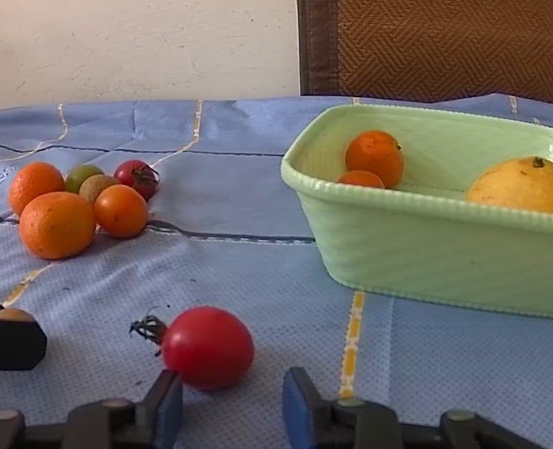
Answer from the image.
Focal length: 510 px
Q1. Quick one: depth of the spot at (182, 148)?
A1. 17.4 inches from the camera.

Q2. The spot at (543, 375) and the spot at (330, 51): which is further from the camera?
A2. That's the spot at (330, 51).

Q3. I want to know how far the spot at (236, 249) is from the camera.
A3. Estimated at 10.1 inches.

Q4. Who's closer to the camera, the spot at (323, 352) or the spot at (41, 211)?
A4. Looks like the spot at (323, 352).

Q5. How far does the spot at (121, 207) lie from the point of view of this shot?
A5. Depth: 10.2 inches.

